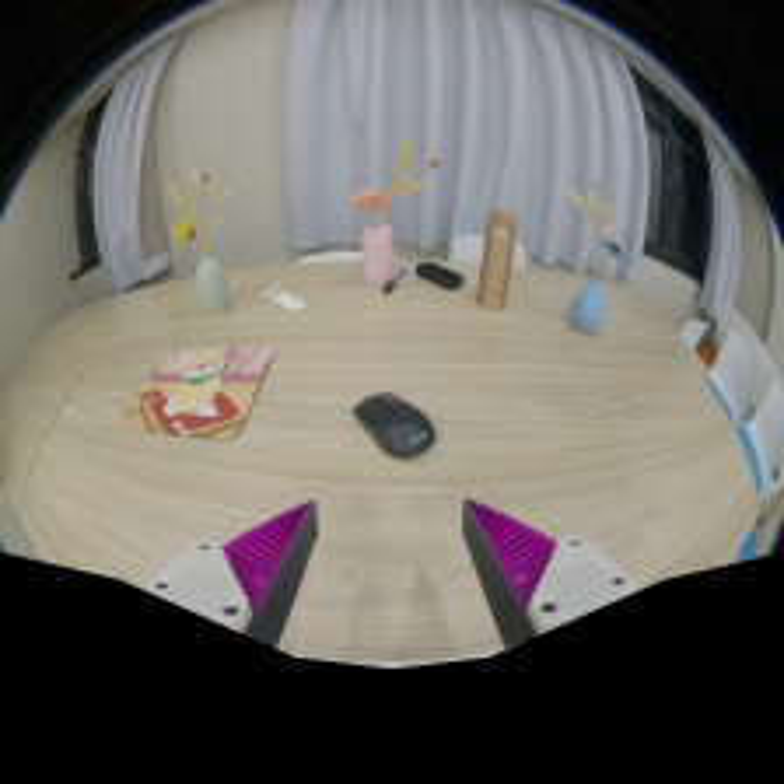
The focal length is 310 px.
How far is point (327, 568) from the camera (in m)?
0.238
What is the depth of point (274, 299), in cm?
62.5
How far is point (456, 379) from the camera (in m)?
0.440
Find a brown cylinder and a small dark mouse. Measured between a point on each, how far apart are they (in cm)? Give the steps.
Brown cylinder: pixel (502, 225), depth ≈ 49.7 cm
Small dark mouse: pixel (393, 421), depth ≈ 33.7 cm
Gap across the image ≈ 40.7 cm
Depth gap = 49.7 - 33.7 = 16.0 cm
Total distance = sqrt(gap across the image^2 + depth gap^2) = sqrt(40.7^2 + 16.0^2) = 43.7 cm
